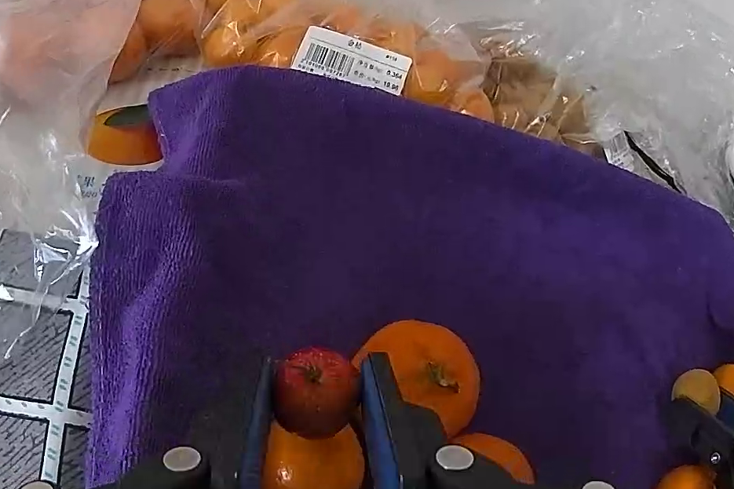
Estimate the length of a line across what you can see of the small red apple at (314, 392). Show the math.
Actual span ≈ 2.2 cm
Endpoints: (308, 438), (321, 348)
Apparent span = √((321 − 308)² + (438 − 348)²) = 91 px
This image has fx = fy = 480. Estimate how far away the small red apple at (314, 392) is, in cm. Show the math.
Distance = focal length × actual span ÷ apparent span = 480 × 2.2 ÷ 91 = 11.6 cm
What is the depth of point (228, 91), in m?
0.186
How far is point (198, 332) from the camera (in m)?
0.134
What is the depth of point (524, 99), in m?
0.260
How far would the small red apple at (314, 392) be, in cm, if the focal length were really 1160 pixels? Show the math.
Distance = focal length × actual span ÷ apparent span = 1160 × 2.2 ÷ 91 = 28.0 cm
